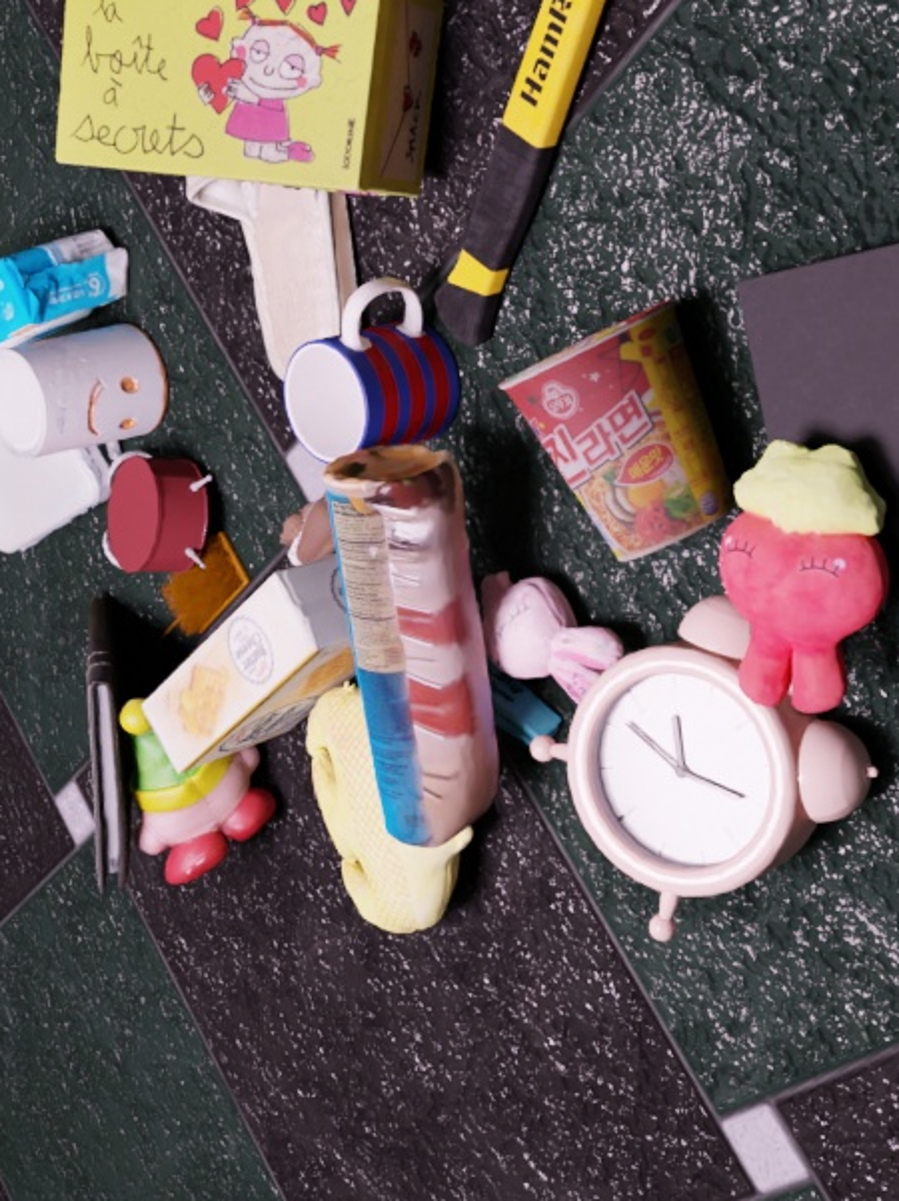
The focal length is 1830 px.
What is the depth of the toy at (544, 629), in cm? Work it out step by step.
Edge pixels: (482, 586), (596, 681)
Actual size ≈ 8.6 cm
Apparent size = sqrt((596 - 482)^2 + (681 - 586)^2) = 148 px
Depth = focal length * actual size / apparent size = 1830 * 8.6 / 148 = 106.3 cm
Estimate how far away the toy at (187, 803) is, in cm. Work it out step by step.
Edge pixels: (129, 700), (180, 885)
Actual size ≈ 13.7 cm
Apparent size = sqrt((180 - 129)^2 + (885 - 700)^2) = 192 px
Depth = focal length * actual size / apparent size = 1830 * 13.7 / 192 = 130.6 cm
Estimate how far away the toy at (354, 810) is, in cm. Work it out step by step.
Edge pixels: (305, 724), (449, 902)
Actual size ≈ 14.8 cm
Apparent size = sqrt((449 - 305)^2 + (902 - 724)^2) = 229 px
Depth = focal length * actual size / apparent size = 1830 * 14.8 / 229 = 118.3 cm
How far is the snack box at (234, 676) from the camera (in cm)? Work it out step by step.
Edge pixels: (150, 727), (334, 563)
Actual size ≈ 16.1 cm
Apparent size = sqrt((334 - 150)^2 + (727 - 563)^2) = 246 px
Depth = focal length * actual size / apparent size = 1830 * 16.1 / 246 = 119.8 cm
